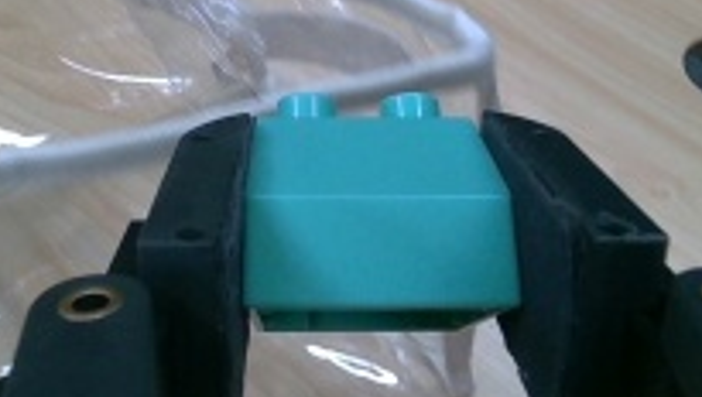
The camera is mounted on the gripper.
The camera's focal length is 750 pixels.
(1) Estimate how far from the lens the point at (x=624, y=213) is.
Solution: 3.1in
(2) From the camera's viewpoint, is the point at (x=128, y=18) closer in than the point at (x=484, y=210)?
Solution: No
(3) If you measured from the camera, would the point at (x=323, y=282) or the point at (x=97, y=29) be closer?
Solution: The point at (x=323, y=282)
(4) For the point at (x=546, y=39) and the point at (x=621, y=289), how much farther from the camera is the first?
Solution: 13.9in
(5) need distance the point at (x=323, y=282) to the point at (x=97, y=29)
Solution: 15.6in
